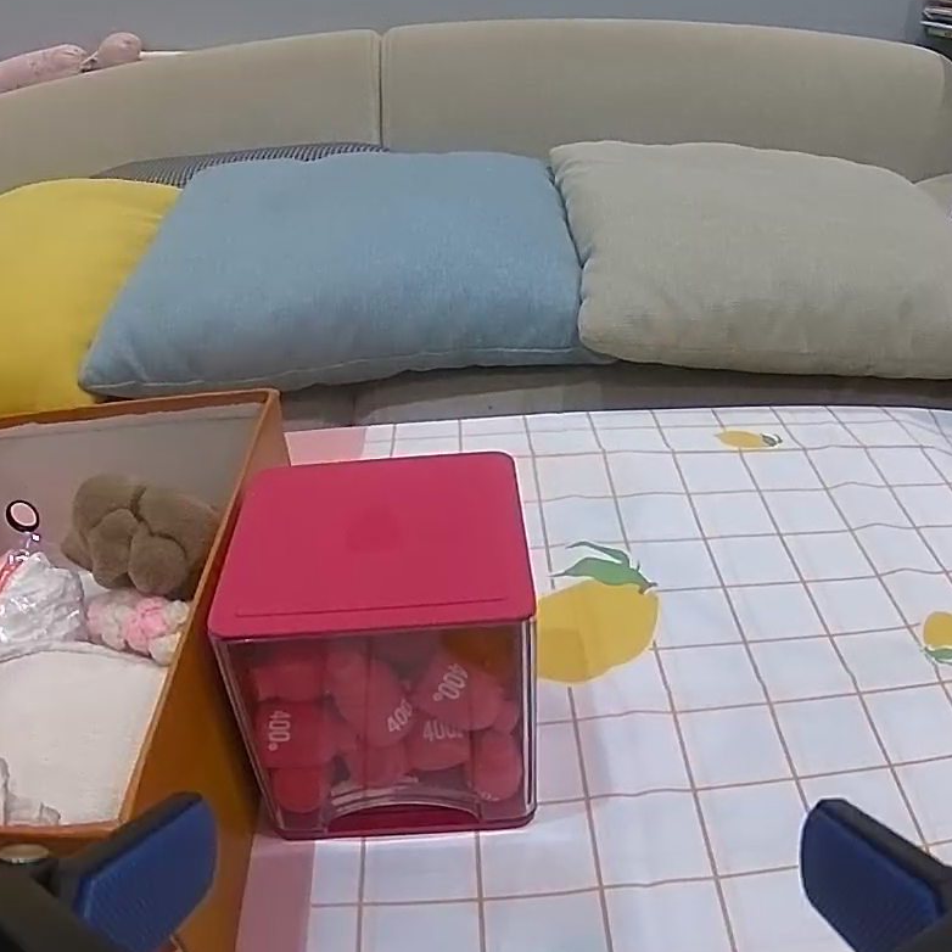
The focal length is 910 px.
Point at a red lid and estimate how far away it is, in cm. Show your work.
Position in the image: (346, 544)
Edge pixels: (227, 555), (523, 536)
Size in pixels = √((523 − 227)² + (555 − 536)²) = 297 px
Real size ≈ 11.7 cm
Distance from the camera = focal length × real size / size in pixels = 910 × 11.7 / 297 = 35.8 cm
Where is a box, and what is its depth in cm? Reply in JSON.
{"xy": [374, 605], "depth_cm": 32.0}
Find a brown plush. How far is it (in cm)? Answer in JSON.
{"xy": [136, 533], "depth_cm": 39.7}
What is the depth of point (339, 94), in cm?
118.7
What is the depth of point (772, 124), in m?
1.219
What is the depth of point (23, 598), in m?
0.425
